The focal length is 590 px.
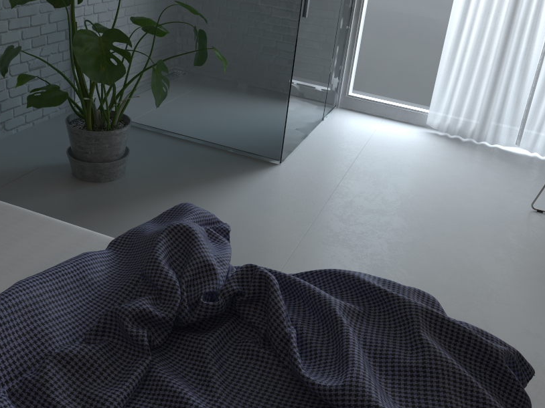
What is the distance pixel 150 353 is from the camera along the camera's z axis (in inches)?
48.2

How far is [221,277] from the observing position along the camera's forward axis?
1.37m

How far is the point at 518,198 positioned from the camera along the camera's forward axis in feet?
10.8

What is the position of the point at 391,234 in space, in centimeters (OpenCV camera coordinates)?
(56, 14, 278)

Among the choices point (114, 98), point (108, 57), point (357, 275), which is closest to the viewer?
point (357, 275)

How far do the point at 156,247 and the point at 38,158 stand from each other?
2.01 meters

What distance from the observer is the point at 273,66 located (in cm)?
309

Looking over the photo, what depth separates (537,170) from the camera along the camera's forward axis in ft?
12.1

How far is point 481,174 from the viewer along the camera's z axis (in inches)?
138

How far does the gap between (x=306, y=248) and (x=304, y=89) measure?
1.16 m

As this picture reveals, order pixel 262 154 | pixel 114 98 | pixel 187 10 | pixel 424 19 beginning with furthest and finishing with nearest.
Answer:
pixel 424 19, pixel 262 154, pixel 187 10, pixel 114 98

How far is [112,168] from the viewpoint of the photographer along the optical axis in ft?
9.47

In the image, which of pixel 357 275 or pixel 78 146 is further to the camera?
pixel 78 146

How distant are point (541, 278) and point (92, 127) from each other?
2.17 m

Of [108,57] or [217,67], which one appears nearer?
[108,57]

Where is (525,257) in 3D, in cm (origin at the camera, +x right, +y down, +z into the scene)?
(116, 24, 273)

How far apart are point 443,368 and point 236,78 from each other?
2.35m

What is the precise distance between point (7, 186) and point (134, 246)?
159 centimetres

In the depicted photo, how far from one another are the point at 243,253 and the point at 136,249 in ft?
3.55

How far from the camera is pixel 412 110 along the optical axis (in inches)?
163

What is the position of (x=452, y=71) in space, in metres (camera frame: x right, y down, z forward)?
(1.20, -0.88, 3.85)

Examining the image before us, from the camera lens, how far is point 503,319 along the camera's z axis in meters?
2.31
